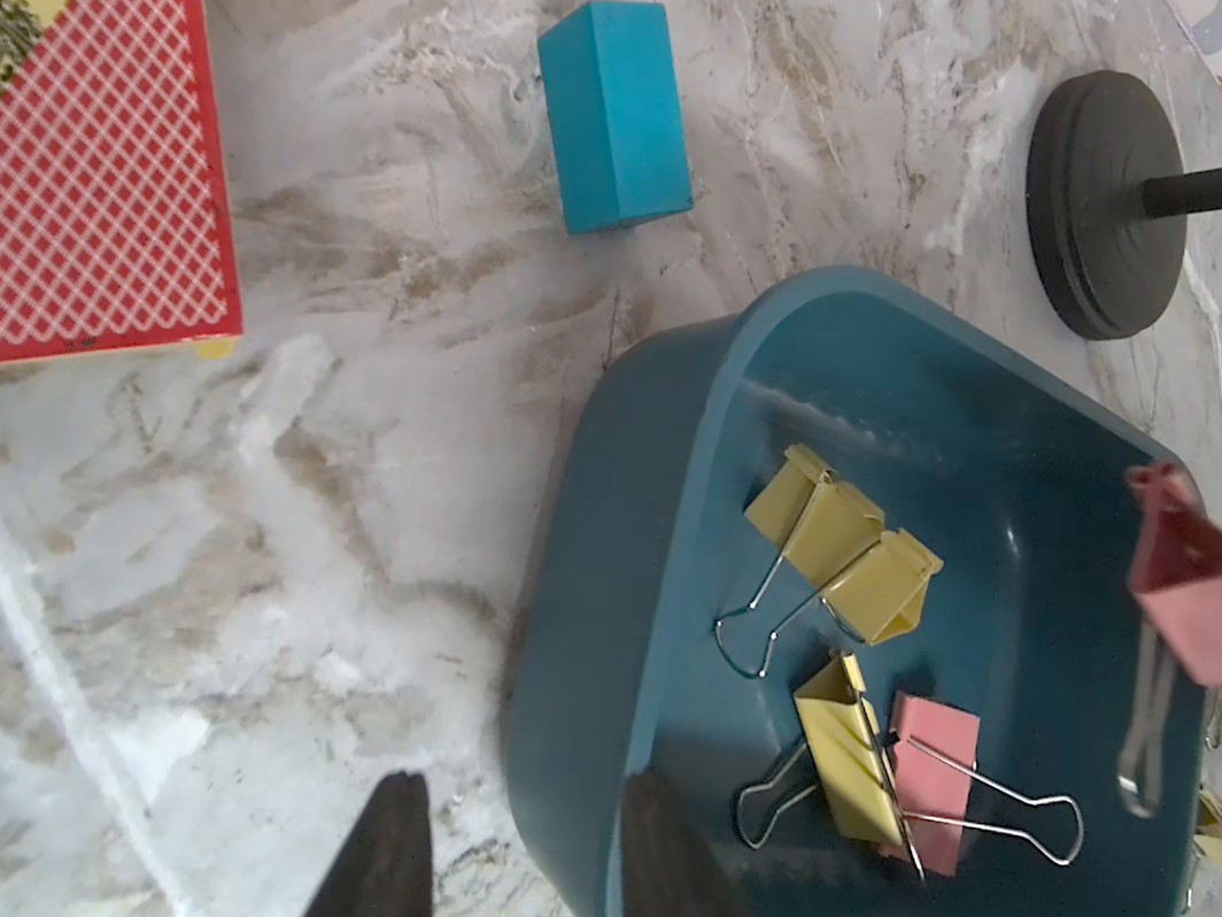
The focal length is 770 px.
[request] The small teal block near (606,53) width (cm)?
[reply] 3.4cm.
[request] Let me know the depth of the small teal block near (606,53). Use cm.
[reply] 19.1cm.
